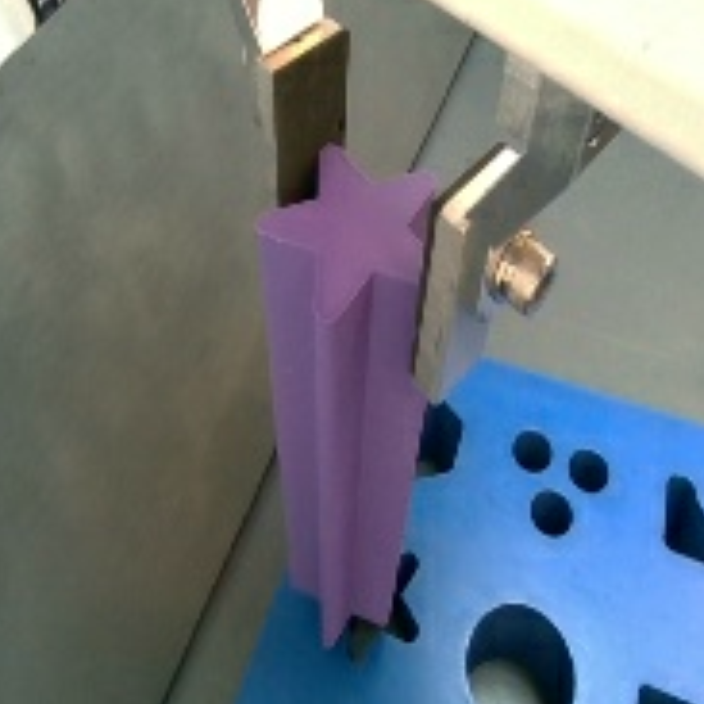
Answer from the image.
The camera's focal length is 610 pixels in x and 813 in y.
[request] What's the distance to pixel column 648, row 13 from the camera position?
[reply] 0.071 metres
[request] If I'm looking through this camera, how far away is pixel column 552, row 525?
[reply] 0.291 metres
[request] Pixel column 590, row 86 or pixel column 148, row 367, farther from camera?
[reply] pixel column 148, row 367
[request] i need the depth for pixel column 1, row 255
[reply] 0.276 metres
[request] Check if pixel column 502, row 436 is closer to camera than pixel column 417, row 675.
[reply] no
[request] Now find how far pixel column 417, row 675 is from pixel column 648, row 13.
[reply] 0.216 metres
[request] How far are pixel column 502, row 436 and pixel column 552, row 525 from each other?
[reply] 0.040 metres
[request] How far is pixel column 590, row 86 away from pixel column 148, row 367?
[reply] 0.275 metres
